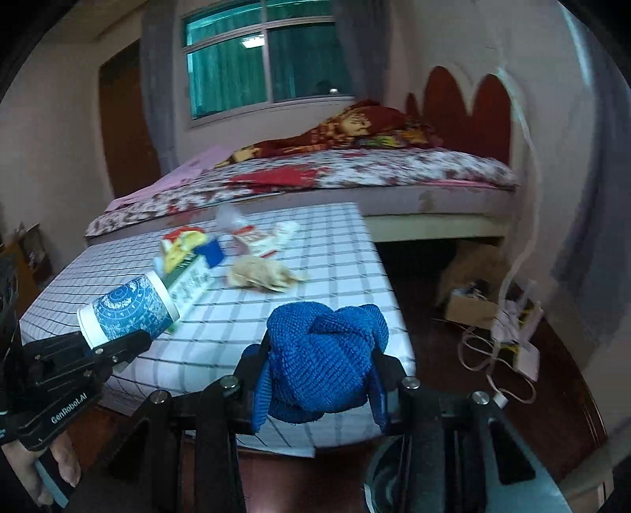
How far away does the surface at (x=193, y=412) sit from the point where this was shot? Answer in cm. Roughly 7 centimeters.
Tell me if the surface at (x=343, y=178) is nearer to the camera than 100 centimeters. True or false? True.
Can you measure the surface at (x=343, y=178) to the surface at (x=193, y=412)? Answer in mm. That's roughly 720 millimeters.
